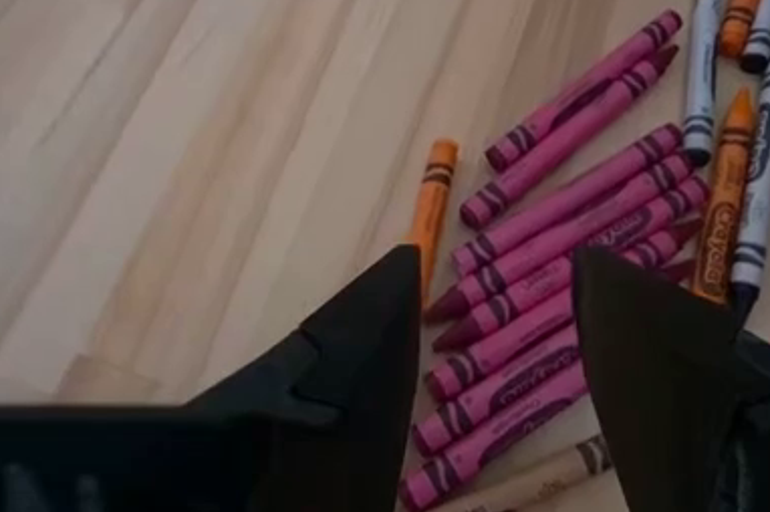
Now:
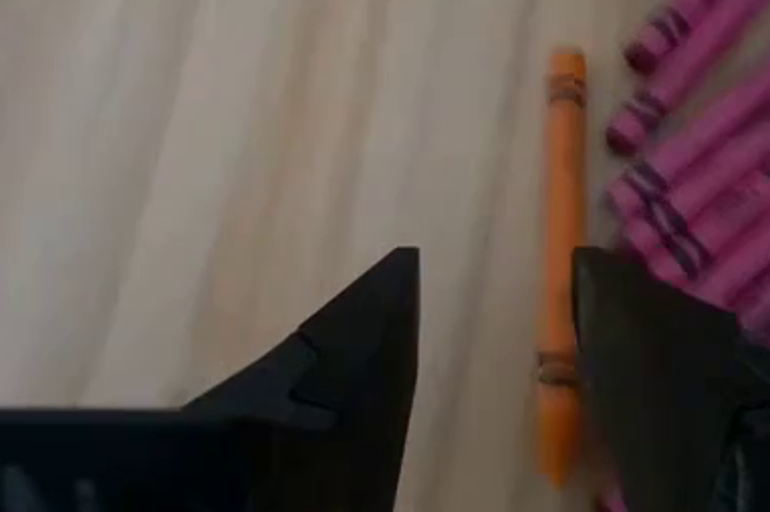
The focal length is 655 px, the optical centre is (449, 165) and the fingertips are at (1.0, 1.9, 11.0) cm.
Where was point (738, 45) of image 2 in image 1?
[566, 164]
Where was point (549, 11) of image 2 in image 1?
[439, 112]
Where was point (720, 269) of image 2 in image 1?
[522, 322]
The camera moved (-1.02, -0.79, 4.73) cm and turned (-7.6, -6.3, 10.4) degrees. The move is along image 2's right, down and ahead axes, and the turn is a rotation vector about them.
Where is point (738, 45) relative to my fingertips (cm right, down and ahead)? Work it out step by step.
Same point in image 1: (566, 164)
Lens distortion: small
With the camera's turn undone = (566, 164) rotated by (7.6, 6.3, -10.4) degrees = (633, 47)
Parallax in x = 633 - 738 = -105 px
Pixels from centre = 633 - 449 = 184 px
Depth = (focal length * move right - pixels from centre * move ahead) / parallax = (655 * (-1.02) - 184 * 4.73) / (-105) = (-668.1 - 870.32) / (-105) = -1538.42 / (-105) = 14.7 cm
Right of the camera = (x - centre x) * depth / focal length = (738 - 449) * 14.7 / 655 = 6.5 cm
Down from the camera = (y - centre y) * depth / focal length = (45 - 165) * 14.7 / 655 = -2.7 cm
From the fingertips = (right, down, depth) - fingertips = (6.5, -2.7, 14.7) - (1.0, 1.9, 11.0) = (5.5, -4.6, 3.7) cm
Between the fingers? no
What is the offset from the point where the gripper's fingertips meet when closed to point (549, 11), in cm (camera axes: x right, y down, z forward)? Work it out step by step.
Same point in image 1: (439, 112)
Lens distortion: small
With the camera's turn undone = (439, 112) rotated by (7.6, 6.3, -10.4) degrees = (494, 19)
Parallax in x = 494 - 549 = -55 px
Pixels from centre = 494 - 449 = 45 px
Depth = (focal length * move right - pixels from centre * move ahead) / parallax = (655 * (-1.02) - 45 * 4.73) / (-55) = (-668.1 - 212.85) / (-55) = -880.95 / (-55) = 16.0 cm
Right of the camera = (x - centre x) * depth / focal length = (549 - 449) * 16.0 / 655 = 2.4 cm
Down from the camera = (y - centre y) * depth / focal length = (11 - 165) * 16.0 / 655 = -3.8 cm
From the fingertips = (right, down, depth) - fingertips = (2.4, -3.8, 16.0) - (1.0, 1.9, 11.0) = (1.4, -5.7, 5.0) cm
Between the fingers? no
